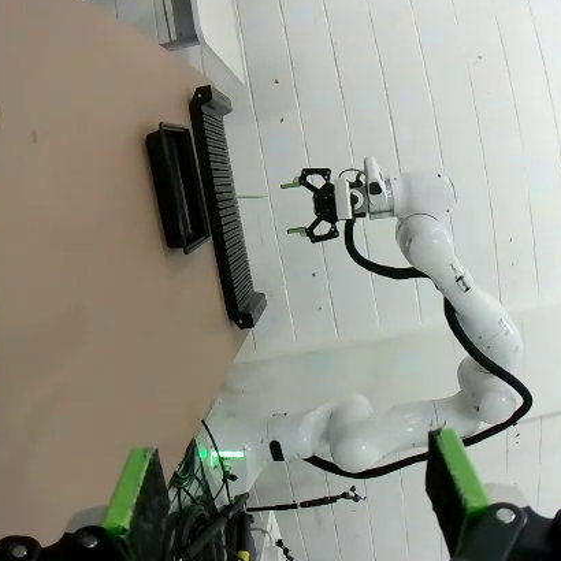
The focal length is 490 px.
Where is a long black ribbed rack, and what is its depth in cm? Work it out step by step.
Position in the image: (210, 106)
Edges: (206, 87), (249, 327)
Size in pixels = sqrt((249 - 206)^2 + (327 - 87)^2) = 244 px
True size ≈ 47.9 cm
Depth = focal length * true size / size in pixels = 490 * 47.9 / 244 = 96.2 cm
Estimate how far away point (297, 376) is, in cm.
222.9
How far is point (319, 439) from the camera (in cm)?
109.4
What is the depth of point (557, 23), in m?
1.836
